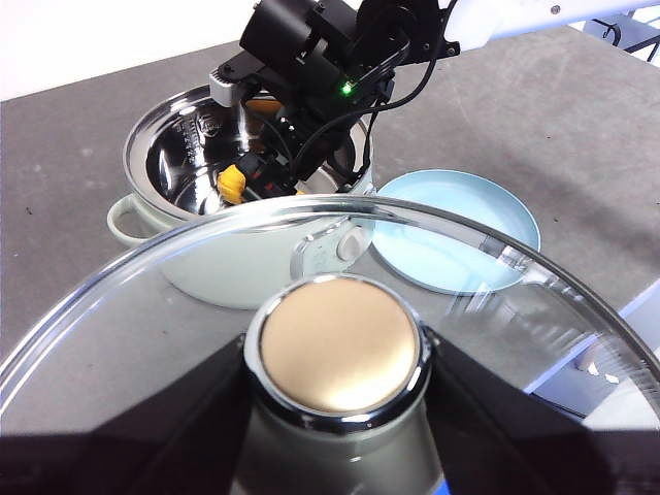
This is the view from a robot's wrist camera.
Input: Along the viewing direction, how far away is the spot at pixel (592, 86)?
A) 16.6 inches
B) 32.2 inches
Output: B
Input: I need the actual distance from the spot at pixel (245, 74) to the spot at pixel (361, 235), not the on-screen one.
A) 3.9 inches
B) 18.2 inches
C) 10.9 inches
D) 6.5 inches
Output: D
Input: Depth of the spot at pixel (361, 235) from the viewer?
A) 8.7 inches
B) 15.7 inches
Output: B
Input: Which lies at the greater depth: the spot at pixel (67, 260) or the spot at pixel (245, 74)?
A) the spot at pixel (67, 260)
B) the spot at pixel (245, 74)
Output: A
